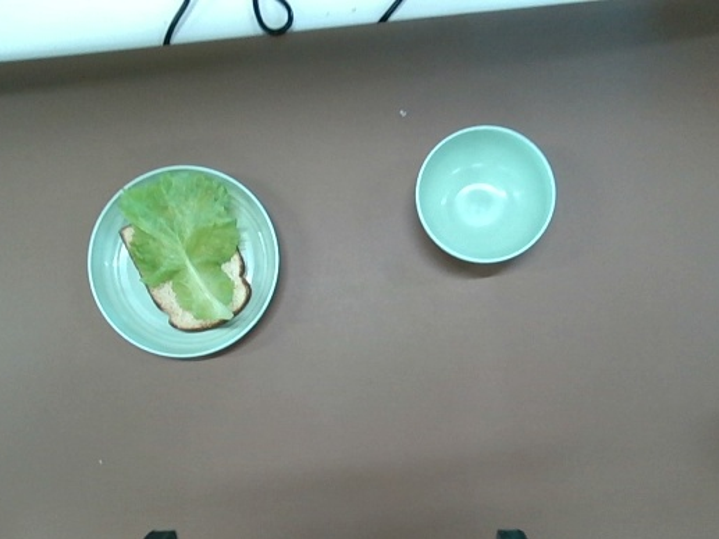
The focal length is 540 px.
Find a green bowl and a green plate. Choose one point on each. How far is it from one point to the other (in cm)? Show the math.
Green bowl: at (484, 191), depth ≈ 55.9 cm
Green plate: at (123, 299), depth ≈ 56.4 cm
Offset across the image ≈ 39.5 cm
Depth offset = 56.4 - 55.9 = 0.5 cm
Distance = √(offset across the image² + depth offset²) = √(39.5² + 0.5²) = 39.5 cm
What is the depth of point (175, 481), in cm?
57.3
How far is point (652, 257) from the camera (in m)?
0.57
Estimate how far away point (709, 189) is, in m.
0.57
